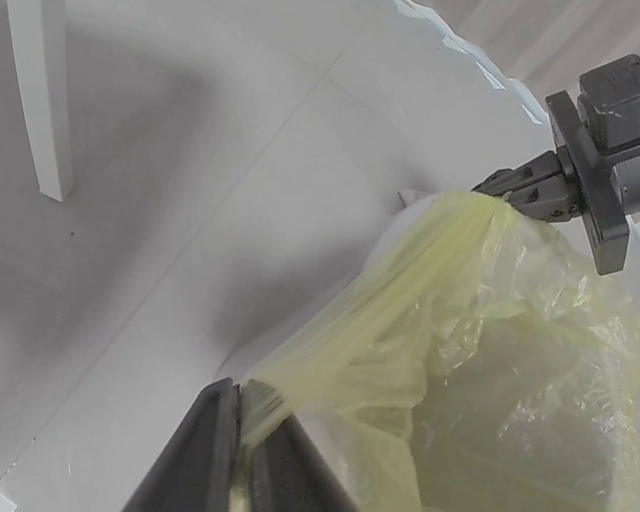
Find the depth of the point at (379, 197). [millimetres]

Approximately 537 millimetres

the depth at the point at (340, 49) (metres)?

Approximately 0.670 metres

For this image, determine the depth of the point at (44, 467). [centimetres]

Approximately 22.0 centimetres

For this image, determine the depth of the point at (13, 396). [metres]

Approximately 0.223 metres

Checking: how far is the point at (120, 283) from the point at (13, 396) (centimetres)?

Approximately 13.8 centimetres

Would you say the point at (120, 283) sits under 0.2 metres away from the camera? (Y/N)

N

